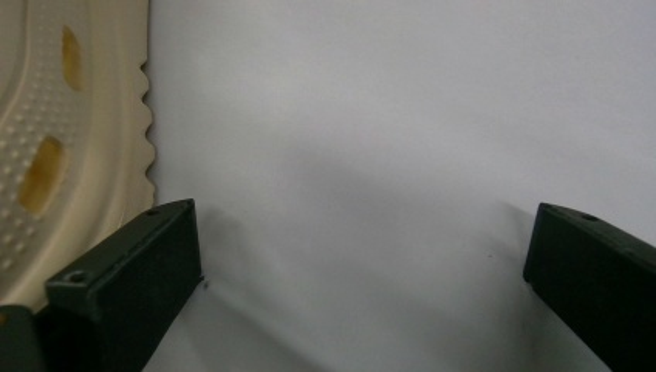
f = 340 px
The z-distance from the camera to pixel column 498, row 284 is 11 centimeters.
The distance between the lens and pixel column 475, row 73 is 14 centimeters.
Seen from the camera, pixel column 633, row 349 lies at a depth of 6 centimeters.
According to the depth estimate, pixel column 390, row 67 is 14 centimeters from the camera.
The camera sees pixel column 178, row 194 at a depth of 12 centimeters.
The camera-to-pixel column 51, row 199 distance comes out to 8 centimeters.
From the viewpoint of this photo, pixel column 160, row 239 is 7 centimeters away.
